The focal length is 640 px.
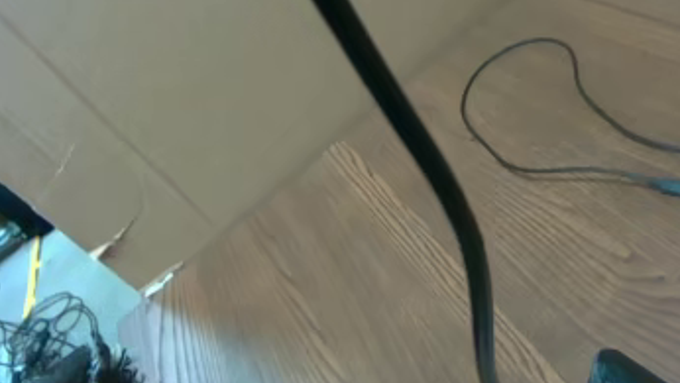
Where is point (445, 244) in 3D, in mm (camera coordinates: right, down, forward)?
(116, 57, 699)

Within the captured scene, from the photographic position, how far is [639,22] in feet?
2.468

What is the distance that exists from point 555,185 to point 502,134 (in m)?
0.121

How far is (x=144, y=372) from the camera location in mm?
850

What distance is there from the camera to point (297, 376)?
2.288 feet

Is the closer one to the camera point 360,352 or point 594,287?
point 594,287

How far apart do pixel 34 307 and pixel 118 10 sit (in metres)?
2.882

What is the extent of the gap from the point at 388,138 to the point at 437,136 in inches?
3.32

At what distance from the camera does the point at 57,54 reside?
0.764m

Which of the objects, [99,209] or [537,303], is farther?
[99,209]

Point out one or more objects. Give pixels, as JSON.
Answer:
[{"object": "separate cord", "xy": [566, 169]}]

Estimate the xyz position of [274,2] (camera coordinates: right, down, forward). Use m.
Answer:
(-0.086, -0.249, 0.828)

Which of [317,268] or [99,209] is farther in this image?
[99,209]

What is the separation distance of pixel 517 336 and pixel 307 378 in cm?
23.2

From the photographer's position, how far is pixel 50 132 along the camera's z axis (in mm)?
805

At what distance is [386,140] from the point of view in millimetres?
887

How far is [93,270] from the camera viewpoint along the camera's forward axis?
318.9 centimetres

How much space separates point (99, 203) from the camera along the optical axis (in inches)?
34.43
